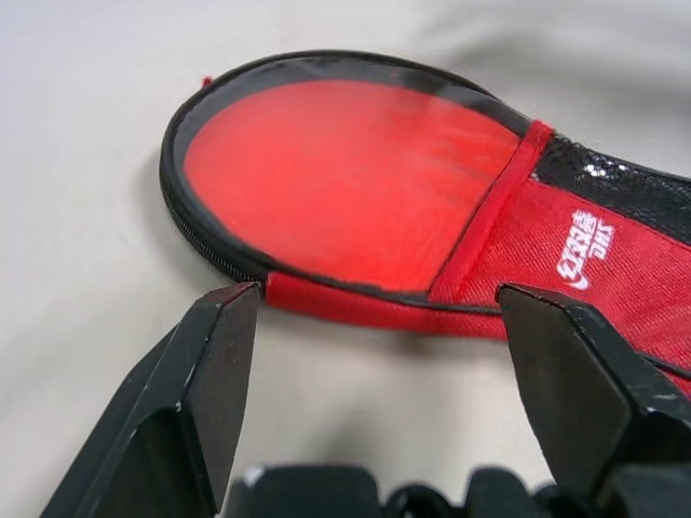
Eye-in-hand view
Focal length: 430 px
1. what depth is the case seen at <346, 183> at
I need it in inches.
7.3
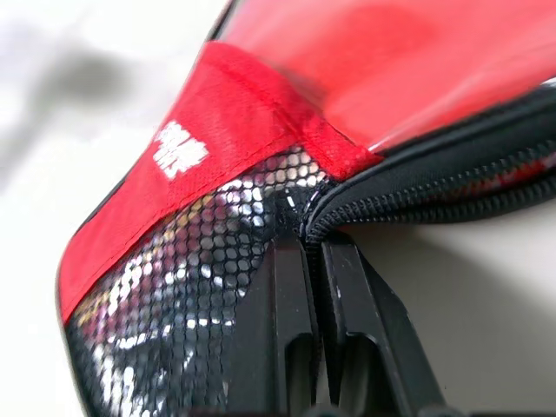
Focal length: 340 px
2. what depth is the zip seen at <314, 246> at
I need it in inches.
3.2
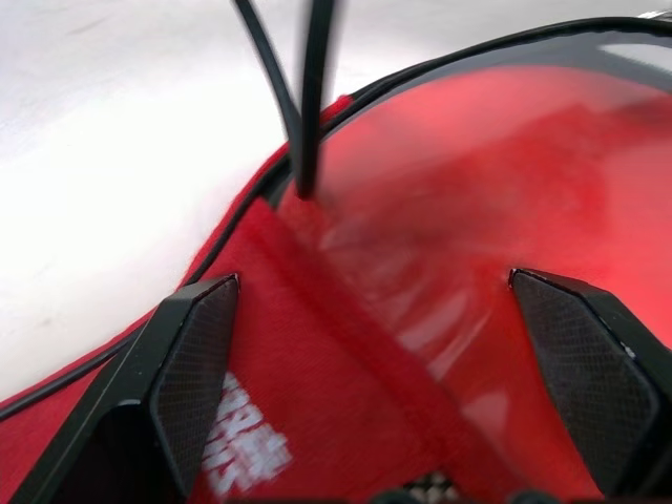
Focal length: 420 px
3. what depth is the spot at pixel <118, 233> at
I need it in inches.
5.1
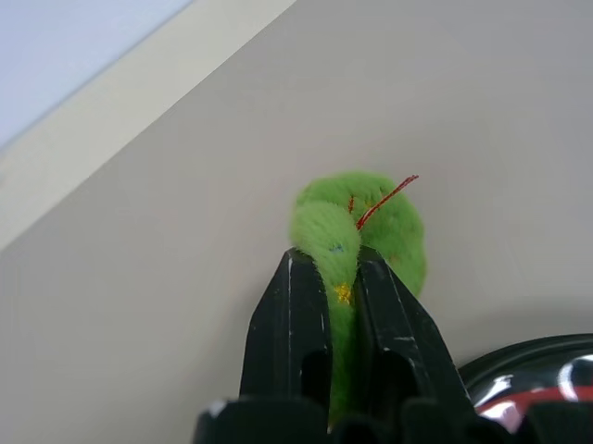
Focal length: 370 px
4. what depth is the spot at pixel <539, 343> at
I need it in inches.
5.2
